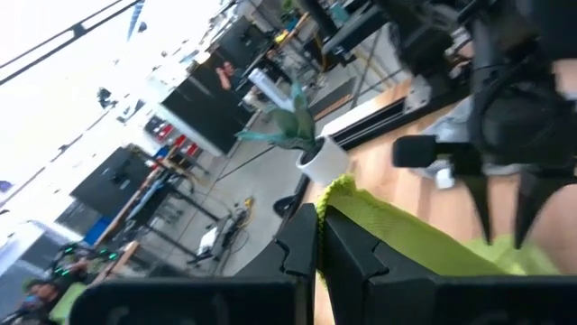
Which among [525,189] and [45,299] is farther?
[45,299]

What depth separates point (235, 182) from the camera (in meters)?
4.387

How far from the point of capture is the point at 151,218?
297.8cm

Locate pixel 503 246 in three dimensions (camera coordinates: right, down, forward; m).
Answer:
(0.221, 0.085, 0.301)

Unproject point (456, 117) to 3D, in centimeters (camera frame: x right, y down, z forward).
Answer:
(25.0, -7.1, 43.8)

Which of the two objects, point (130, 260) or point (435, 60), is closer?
point (435, 60)

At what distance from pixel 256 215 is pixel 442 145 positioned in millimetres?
2914

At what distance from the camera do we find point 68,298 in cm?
249.9

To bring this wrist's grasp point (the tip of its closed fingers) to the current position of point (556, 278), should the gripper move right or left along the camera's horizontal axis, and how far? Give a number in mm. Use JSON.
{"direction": "right", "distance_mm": 22}

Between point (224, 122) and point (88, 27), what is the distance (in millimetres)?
2729

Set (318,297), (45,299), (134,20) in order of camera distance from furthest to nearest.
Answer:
1. (134,20)
2. (45,299)
3. (318,297)

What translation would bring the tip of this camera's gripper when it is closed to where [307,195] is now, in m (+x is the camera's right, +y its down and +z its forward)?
(0.031, 0.054, 0.599)

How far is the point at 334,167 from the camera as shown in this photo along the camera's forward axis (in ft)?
2.128

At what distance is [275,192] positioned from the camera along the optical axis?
3.080 meters

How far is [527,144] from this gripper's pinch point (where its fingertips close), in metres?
0.192

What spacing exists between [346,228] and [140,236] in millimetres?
3312

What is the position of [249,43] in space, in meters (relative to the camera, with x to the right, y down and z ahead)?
(-0.549, -1.591, 3.819)

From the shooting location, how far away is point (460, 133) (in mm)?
427

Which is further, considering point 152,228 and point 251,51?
point 251,51

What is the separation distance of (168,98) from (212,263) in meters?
3.044

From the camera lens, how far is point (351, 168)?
25.34 inches

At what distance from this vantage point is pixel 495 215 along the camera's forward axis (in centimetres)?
33.7

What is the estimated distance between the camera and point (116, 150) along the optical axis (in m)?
2.916

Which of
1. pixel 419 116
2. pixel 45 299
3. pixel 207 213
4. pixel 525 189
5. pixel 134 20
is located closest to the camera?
pixel 525 189

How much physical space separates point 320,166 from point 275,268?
585 millimetres

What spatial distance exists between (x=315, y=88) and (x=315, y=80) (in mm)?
107

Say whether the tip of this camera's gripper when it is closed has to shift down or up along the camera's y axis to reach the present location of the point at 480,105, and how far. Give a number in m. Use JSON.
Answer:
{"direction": "up", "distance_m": 0.068}
